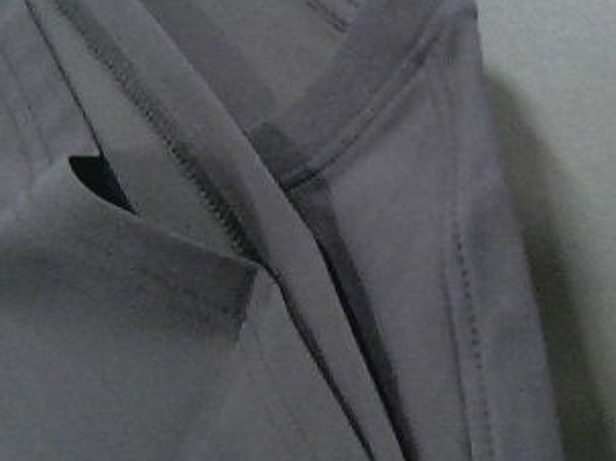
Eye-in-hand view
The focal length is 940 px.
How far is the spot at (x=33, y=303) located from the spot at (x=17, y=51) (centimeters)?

Somewhere around 7.3 centimeters.

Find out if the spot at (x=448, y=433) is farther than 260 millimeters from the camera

no

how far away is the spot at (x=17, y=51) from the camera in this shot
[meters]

Depth: 0.282 meters.

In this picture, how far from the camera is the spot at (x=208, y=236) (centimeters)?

24.2 centimeters.

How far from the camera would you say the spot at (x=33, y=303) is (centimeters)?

Maybe 27.1 centimeters.

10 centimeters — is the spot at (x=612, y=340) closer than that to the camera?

no

